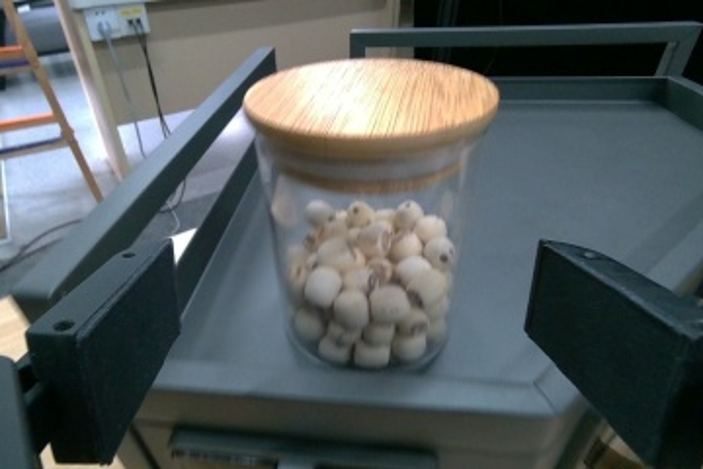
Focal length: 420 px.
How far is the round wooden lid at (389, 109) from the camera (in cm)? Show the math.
Real span ≈ 5.9 cm
Edge pixels: (245, 109), (495, 109)
Apparent span = 495 − 245 = 250 px
Distance = focal length × real span ÷ apparent span = 420 × 5.9 ÷ 250 = 9.9 cm
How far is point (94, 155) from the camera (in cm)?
201.7
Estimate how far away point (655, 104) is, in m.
0.31
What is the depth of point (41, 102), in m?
2.58
